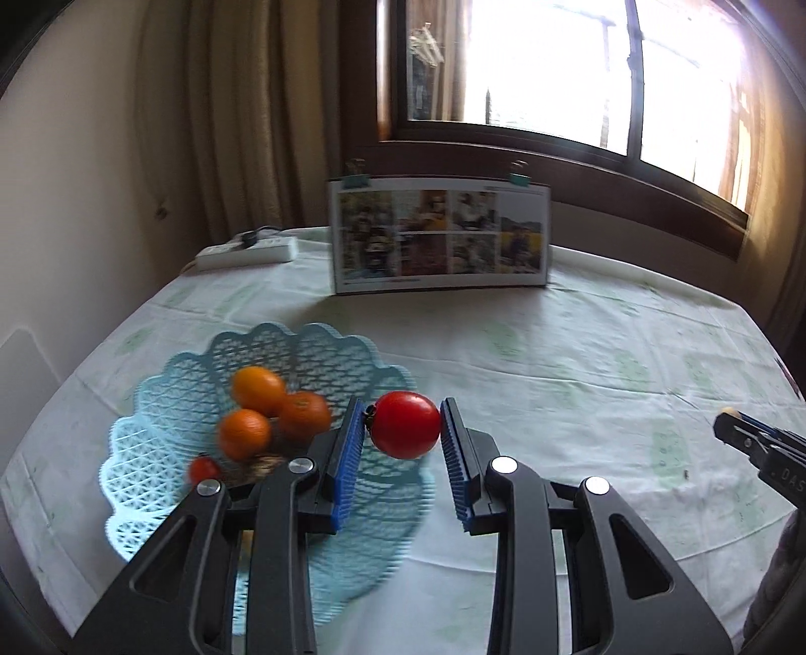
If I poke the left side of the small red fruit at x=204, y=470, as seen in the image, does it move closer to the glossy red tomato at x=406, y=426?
yes

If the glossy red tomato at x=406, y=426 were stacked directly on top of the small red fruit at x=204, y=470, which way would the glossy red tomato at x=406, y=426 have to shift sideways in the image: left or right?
left

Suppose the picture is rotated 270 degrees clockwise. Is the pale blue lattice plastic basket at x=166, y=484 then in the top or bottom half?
bottom

